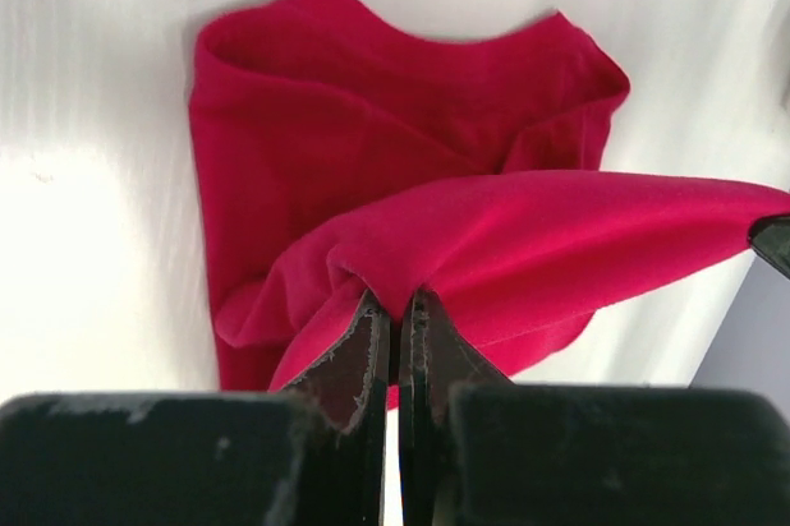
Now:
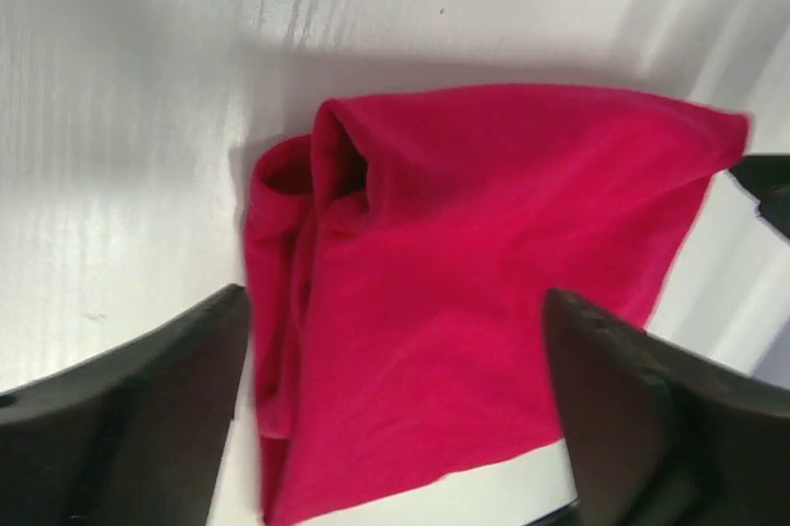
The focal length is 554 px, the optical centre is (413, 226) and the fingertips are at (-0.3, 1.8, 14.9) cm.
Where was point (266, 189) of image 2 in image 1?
[212, 58]
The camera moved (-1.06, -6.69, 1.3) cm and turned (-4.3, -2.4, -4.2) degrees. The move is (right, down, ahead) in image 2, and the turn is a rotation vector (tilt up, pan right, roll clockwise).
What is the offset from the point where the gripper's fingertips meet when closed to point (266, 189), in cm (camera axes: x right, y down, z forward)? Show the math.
In image 1: (212, 58)
Lens distortion: small
With the camera's turn undone = (212, 58) rotated by (4.3, 2.4, 4.2) degrees = (247, 0)
Parallax in y = 0 - 189 = -189 px
Pixels from centre = 0 - 226 = -226 px
Depth = (focal length × move down - pixels from centre × move ahead) / parallax = (554 × (-6.69) - (-226) × 1.3) / (-189) = (-3706.26 - (-293.8)) / (-189) = -3412.46 / (-189) = 18.1 cm
Right of the camera = (x - centre x) × depth / focal length = (266 - 413) × 18.1 / 554 = -4.8 cm
Down from the camera = (y - centre y) × depth / focal length = (189 - 226) × 18.1 / 554 = -1.2 cm
Offset = (right, down, depth) - fingertips = (-4.8, -1.2, 18.1) - (-0.3, 1.8, 14.9) = (-4.5, -3.0, 3.2) cm
If I closed now, would that point be between the fingertips? no
